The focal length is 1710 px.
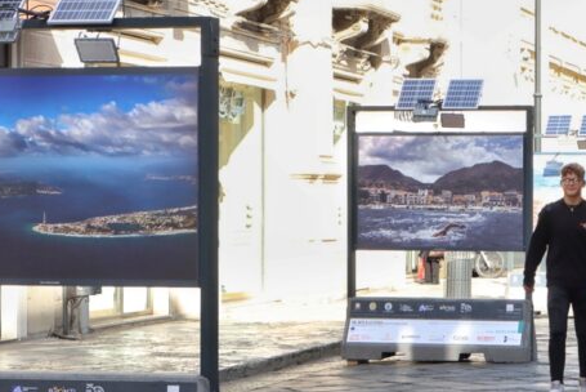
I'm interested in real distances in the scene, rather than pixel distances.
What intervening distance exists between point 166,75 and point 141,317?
12718 mm

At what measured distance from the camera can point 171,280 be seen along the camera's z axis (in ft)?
29.7

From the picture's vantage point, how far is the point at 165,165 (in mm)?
9054

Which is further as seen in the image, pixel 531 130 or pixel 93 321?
pixel 93 321

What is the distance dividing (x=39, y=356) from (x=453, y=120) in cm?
503

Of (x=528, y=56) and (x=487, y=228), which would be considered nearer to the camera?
(x=487, y=228)

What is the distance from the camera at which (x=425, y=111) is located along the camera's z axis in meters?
17.5

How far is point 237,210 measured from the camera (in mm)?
25400

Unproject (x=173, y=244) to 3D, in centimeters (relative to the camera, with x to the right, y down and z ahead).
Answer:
(-63, 25, 906)

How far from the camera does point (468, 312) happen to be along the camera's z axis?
666 inches

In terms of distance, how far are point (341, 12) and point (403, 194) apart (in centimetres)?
1192

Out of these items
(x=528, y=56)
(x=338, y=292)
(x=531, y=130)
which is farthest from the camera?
(x=528, y=56)

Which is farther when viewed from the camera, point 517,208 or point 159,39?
point 159,39

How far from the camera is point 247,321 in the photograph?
2171 cm

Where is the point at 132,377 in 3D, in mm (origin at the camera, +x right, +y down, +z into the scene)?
(-825, 931, 8906)

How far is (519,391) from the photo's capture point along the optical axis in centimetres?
1373

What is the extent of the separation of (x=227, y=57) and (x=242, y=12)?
2.23ft

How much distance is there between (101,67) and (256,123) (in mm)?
17048

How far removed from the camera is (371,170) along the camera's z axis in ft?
57.0

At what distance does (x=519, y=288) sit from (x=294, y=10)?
5405 mm

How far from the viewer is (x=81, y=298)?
62.3 feet

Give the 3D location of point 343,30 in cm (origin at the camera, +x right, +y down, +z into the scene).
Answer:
(86, -283, 2930)

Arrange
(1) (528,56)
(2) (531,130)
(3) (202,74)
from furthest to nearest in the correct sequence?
(1) (528,56) → (2) (531,130) → (3) (202,74)
